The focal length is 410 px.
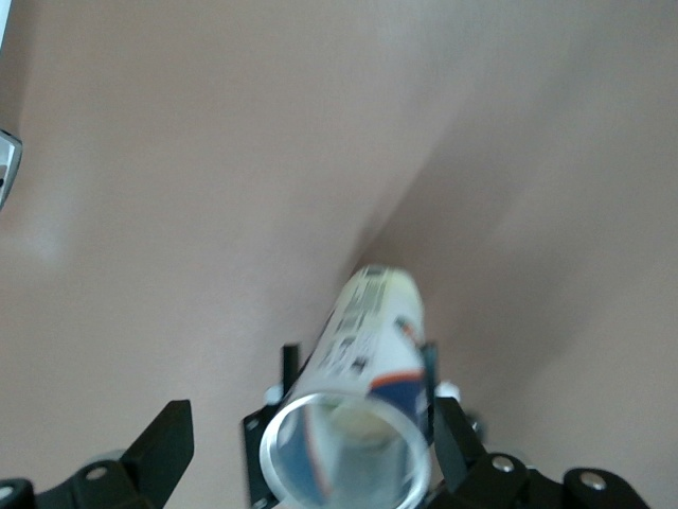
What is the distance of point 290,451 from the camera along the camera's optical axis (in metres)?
0.187

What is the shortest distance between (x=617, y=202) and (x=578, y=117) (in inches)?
3.04

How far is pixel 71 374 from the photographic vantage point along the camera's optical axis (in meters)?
0.459

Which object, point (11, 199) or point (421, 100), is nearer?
point (421, 100)

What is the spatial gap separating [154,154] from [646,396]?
0.507 metres

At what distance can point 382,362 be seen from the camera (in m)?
0.183

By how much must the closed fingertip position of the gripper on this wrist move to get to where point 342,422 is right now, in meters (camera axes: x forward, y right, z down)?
(0.028, 0.011, 0.018)

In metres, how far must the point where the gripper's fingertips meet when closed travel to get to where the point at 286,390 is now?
0.077

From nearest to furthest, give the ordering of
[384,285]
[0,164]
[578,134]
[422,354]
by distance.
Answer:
[422,354]
[384,285]
[578,134]
[0,164]

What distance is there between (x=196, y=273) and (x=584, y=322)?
1.195ft

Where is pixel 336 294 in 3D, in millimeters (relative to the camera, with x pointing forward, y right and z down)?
(387, -5, 36)

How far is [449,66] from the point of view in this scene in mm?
314

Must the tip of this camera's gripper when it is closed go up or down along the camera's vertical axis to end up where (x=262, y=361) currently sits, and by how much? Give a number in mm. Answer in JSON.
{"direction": "down", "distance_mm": 48}

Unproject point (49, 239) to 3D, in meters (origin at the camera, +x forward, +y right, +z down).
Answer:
(0.405, -0.292, -0.017)

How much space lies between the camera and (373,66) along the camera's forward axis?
321 mm

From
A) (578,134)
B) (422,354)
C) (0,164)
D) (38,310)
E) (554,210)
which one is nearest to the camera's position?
(422,354)

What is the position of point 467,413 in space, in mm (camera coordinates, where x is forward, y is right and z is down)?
(412, 127, 158)

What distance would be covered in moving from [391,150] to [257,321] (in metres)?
0.208

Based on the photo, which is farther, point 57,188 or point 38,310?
point 38,310

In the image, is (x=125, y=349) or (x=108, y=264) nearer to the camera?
(x=108, y=264)

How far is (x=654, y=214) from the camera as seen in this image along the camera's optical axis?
1.085 feet

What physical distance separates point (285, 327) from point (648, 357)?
1.112ft

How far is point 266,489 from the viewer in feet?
0.679

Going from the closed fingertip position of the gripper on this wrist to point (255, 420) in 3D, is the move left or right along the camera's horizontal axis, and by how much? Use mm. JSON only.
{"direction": "left", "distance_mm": 38}

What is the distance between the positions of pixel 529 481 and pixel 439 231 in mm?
272

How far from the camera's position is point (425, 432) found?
0.538 ft

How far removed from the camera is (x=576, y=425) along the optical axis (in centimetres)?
40.3
